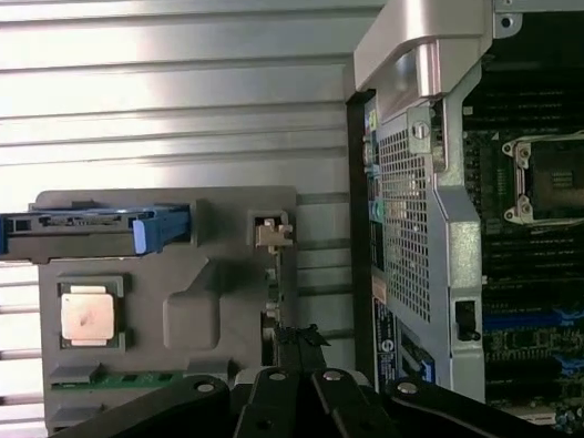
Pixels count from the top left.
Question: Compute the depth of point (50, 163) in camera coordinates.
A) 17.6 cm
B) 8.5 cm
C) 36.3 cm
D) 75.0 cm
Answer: C

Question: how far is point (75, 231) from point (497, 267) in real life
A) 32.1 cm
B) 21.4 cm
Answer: A

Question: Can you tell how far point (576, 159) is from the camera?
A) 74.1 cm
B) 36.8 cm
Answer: B

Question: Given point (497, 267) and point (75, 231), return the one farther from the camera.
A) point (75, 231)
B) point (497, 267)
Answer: B

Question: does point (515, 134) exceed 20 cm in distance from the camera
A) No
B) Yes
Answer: B

